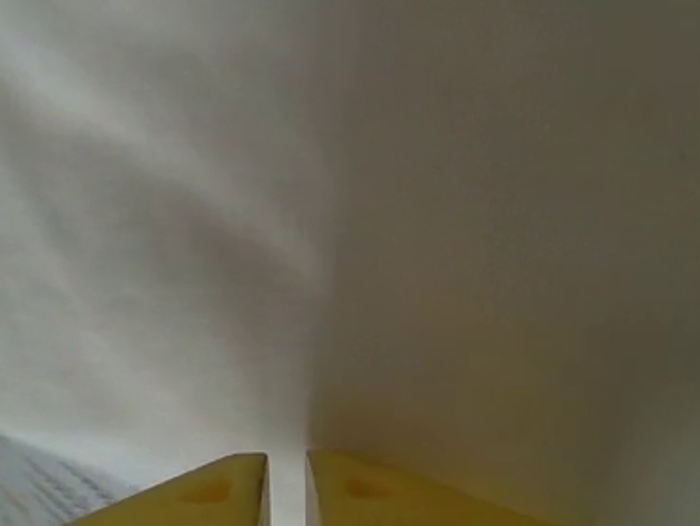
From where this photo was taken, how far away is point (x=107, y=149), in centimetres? 11cm.
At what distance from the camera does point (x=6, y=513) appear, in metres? 0.38m.
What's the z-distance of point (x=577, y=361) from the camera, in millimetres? 92mm.
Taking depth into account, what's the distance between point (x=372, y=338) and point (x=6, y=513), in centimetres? 35cm.
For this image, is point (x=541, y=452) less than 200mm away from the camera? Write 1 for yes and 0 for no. 1
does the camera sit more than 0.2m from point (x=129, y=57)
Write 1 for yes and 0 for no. 0
